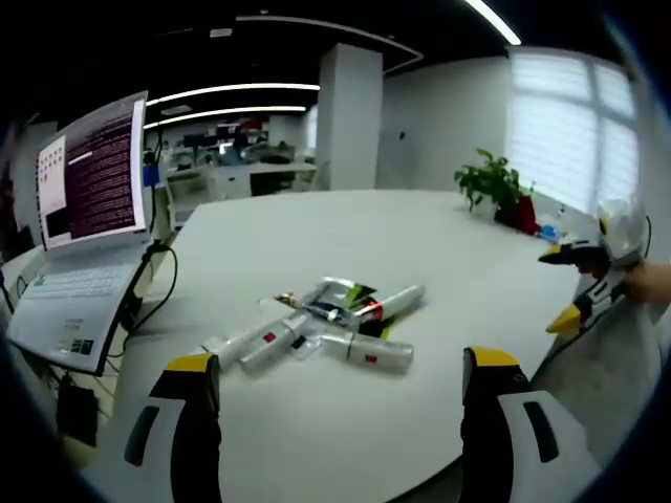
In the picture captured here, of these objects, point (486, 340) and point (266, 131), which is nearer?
point (486, 340)

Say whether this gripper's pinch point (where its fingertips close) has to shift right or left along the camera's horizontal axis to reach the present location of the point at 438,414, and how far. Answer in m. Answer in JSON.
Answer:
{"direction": "right", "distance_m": 0.120}

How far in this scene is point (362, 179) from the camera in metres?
3.126

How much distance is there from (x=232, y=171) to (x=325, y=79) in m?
1.897

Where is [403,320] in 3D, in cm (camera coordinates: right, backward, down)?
(10.5, -35.1, 11.6)

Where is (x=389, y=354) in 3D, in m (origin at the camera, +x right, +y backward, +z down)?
(0.062, -0.257, 0.132)

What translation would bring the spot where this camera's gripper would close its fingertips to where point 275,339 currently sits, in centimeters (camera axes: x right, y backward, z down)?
(-8.2, -14.1, 6.5)

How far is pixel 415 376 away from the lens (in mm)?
249

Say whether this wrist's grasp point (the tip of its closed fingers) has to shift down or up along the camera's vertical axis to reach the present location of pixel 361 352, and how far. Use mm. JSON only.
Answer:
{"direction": "down", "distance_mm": 81}

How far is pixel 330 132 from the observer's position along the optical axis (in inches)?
106.24

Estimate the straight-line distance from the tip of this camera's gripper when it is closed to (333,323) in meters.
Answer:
0.223

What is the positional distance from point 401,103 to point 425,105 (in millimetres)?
562

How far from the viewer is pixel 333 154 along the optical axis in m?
2.801

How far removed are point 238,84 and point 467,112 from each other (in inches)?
176.99

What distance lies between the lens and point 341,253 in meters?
0.557

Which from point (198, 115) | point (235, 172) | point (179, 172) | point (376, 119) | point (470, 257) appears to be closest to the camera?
point (470, 257)

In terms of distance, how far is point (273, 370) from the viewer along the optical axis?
25.1cm

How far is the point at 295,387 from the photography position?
23.2 cm

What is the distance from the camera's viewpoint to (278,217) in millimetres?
788

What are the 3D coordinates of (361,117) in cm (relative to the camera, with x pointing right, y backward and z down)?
(28.6, -268.3, -183.2)

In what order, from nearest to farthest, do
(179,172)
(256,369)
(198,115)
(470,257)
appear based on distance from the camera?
(256,369)
(470,257)
(179,172)
(198,115)

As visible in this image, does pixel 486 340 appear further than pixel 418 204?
No

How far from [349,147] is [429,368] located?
3.021 m

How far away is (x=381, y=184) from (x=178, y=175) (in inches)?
133.14

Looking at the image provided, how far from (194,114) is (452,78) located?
5.982 m

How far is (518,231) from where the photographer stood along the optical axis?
868 mm

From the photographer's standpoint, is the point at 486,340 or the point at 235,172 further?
the point at 235,172
